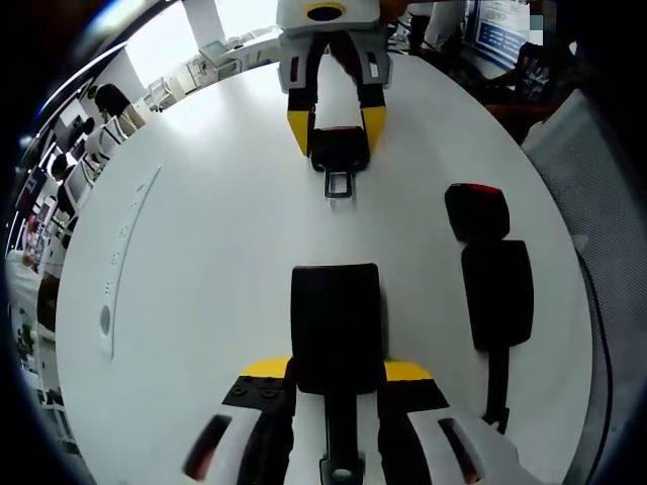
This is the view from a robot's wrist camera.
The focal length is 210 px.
Please report the distance between the lens and the spot at (292, 265).
Answer: 6.2 inches
What distance is the spot at (417, 317) from the camera at?
Answer: 5.3 inches
Out of the spot at (298, 90) and the spot at (412, 122), which is closer in?
Answer: The spot at (298, 90)
What depth would a depth sensor at the camera report for the spot at (381, 204)?
Answer: 6.8 inches
Is the gap between the camera and the spot at (454, 317) smaller than 10 inches? Return a boolean.
Answer: True
